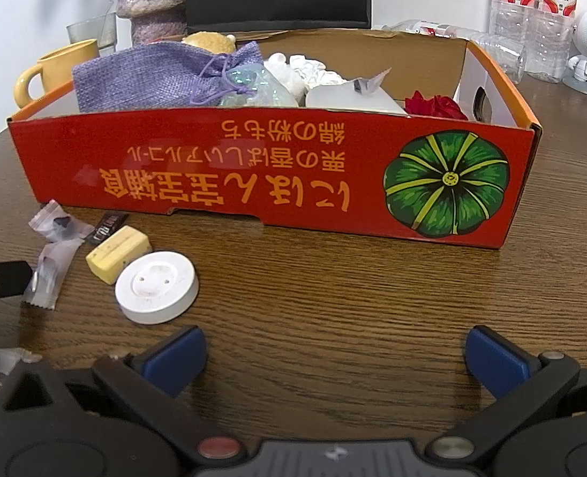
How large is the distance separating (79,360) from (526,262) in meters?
0.223

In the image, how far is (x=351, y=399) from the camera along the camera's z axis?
0.444 ft

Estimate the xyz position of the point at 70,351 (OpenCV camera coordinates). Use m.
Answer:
(-0.103, 0.051, 0.157)

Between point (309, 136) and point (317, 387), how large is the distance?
4.19 inches

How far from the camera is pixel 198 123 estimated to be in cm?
18.3

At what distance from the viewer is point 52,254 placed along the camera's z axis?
198 mm

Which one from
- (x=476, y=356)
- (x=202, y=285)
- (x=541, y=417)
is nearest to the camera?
(x=541, y=417)

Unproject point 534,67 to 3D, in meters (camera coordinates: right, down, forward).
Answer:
(0.351, -0.257, 0.471)

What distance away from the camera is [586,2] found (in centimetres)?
40.5

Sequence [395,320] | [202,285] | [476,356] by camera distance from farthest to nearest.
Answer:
[202,285] → [395,320] → [476,356]

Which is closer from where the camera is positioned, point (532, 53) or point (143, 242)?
point (143, 242)

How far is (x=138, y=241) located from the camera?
0.198m

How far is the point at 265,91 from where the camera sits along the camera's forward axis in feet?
0.772

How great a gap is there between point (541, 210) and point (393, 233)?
4.27 inches

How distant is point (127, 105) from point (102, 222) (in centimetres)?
7.2

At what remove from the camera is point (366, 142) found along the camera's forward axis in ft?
0.555

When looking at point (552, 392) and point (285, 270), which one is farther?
point (285, 270)

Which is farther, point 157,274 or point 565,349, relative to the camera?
point 157,274

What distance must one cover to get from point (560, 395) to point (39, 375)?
0.110m

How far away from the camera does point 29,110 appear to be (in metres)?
0.237

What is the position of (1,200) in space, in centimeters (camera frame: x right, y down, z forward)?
(-25.6, -3.2, 27.7)

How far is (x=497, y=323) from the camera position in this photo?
0.155 metres

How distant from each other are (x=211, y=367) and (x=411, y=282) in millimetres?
97
